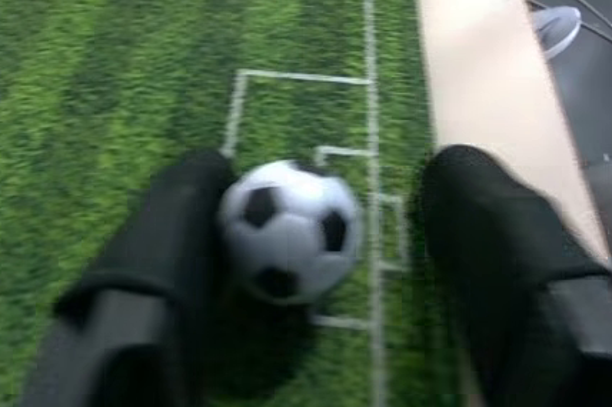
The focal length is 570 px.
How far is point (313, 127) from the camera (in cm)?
12.1
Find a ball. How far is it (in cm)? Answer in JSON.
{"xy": [288, 230], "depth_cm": 8.6}
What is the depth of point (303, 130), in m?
0.12
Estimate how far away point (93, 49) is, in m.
0.14
